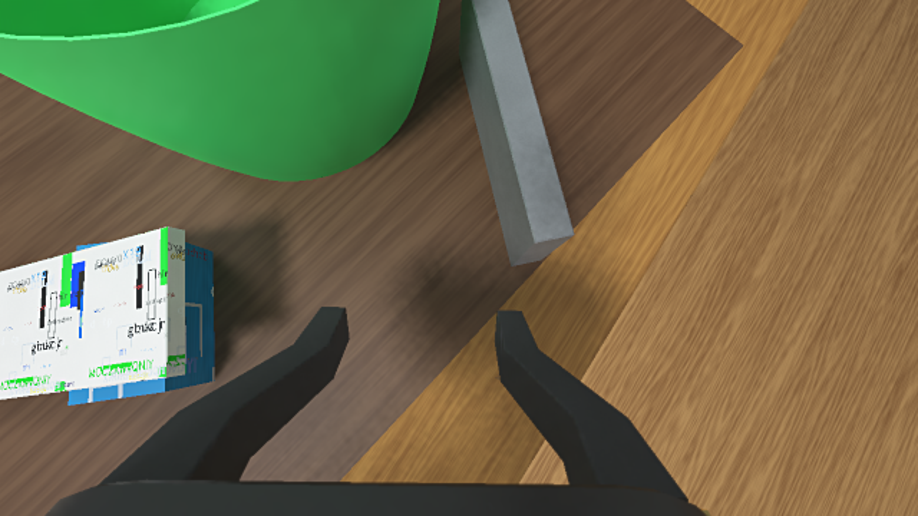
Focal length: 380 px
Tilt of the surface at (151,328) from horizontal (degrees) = 19
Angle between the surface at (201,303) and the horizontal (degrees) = 90
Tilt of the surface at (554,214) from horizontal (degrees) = 0
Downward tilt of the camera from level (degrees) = 79
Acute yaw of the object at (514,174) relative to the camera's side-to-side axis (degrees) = 78
